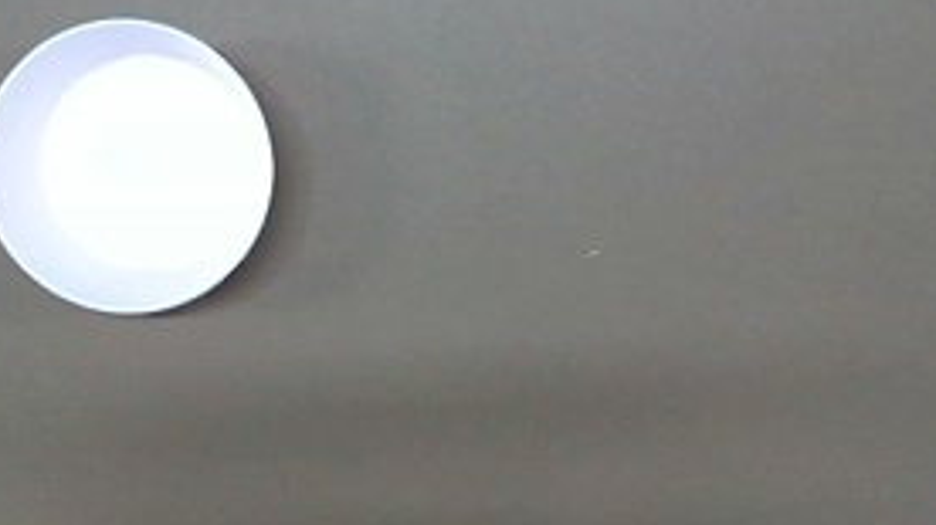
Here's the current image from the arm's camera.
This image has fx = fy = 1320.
Would you mind estimating how wide the white bowl @ (127, 160) is? Answer in centimetres. Just the number.
=> 12.2
Distance of the white bowl @ (127, 160) from the lens? Answer in centimetres. Just the number.
=> 57.3
